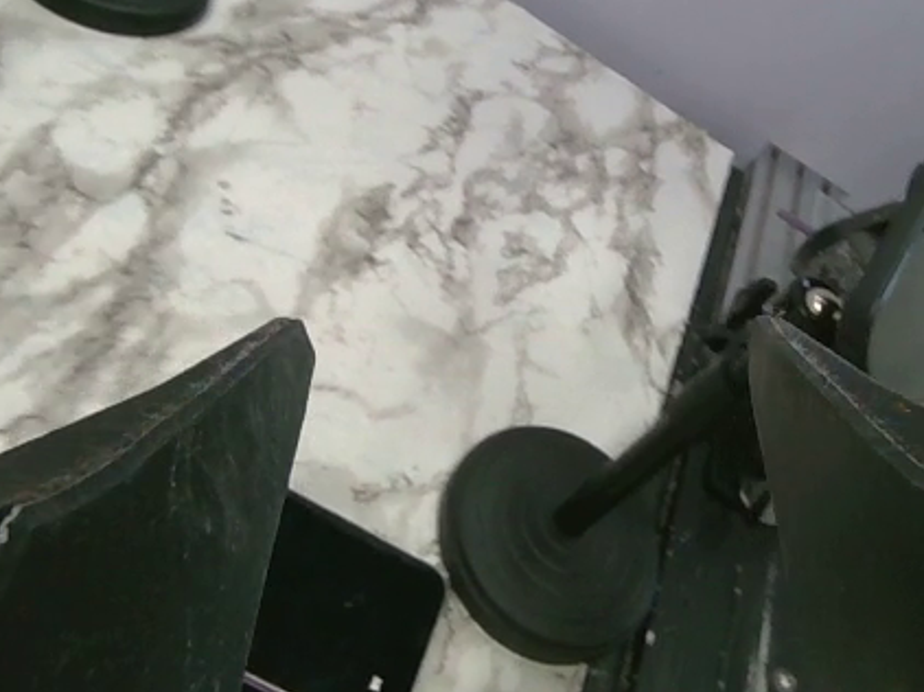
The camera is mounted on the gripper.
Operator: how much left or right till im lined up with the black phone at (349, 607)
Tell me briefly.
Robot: Just about 7.9 centimeters left.
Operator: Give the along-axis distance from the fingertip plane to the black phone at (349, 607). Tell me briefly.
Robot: That'd be 2.0 centimeters.
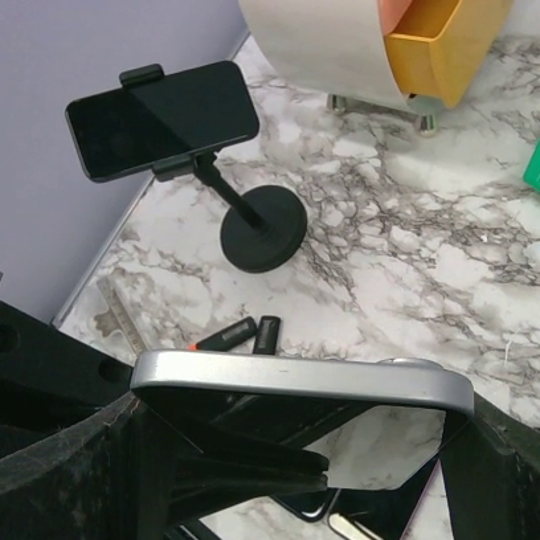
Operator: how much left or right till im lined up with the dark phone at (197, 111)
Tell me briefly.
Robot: Just about 9.9 centimeters left.
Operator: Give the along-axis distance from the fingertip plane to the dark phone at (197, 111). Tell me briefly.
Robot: That'd be 32.6 centimeters.
